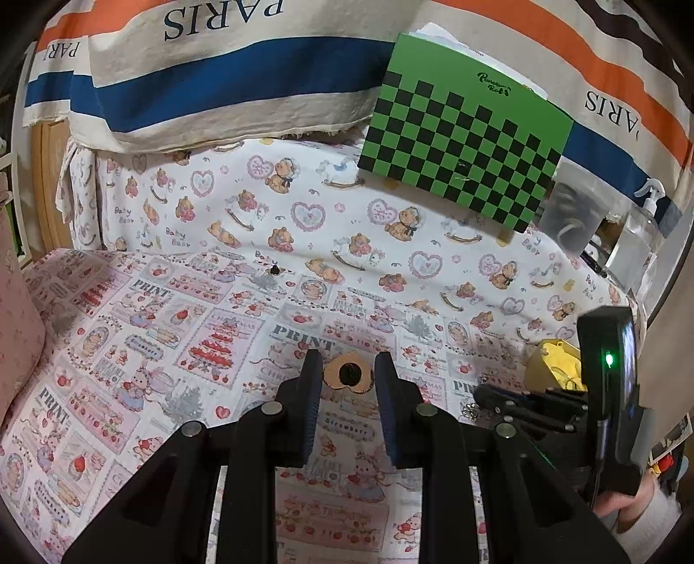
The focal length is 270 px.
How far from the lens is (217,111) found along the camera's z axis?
0.196 meters

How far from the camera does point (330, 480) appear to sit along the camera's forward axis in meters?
0.135

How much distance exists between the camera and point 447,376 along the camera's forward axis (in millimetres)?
238

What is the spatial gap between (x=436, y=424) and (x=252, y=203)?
0.271m

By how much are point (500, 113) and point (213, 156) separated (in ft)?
0.928

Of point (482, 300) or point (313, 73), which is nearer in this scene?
point (313, 73)

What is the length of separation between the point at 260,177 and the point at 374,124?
129mm

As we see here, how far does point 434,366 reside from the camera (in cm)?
24.3

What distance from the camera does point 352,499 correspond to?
12.7 cm

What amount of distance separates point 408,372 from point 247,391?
0.139 m

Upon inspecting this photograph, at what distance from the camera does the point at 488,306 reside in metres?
0.293

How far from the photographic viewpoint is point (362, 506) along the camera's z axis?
125 millimetres

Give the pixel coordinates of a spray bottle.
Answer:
(641, 226)

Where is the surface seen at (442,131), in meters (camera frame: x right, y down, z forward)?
(0.079, -0.129, 0.180)

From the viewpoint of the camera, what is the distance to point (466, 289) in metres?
0.283

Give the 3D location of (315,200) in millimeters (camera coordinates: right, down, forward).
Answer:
(-30, -88, 254)

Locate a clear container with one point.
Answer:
(572, 216)

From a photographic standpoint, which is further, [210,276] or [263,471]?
[210,276]
